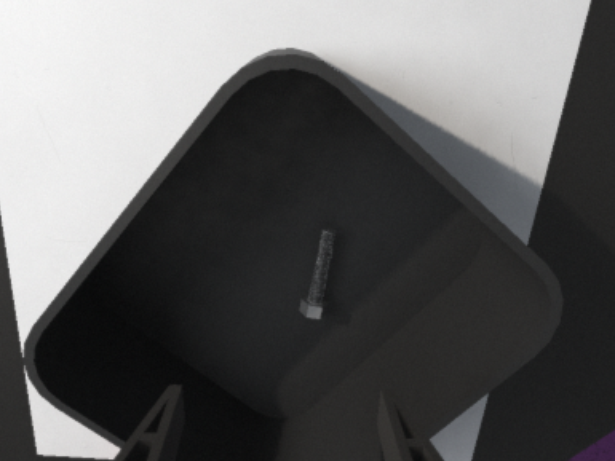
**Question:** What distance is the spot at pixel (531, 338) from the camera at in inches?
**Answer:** 8.3 inches

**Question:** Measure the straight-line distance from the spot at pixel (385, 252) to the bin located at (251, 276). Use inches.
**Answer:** 2.8 inches

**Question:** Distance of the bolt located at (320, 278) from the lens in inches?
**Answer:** 10.5 inches

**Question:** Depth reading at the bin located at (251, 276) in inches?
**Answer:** 10.8 inches

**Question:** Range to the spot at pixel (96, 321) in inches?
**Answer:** 10.3 inches

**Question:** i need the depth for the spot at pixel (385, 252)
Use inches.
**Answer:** 10.7 inches

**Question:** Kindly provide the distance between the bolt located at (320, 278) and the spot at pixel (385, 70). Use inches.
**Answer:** 4.2 inches

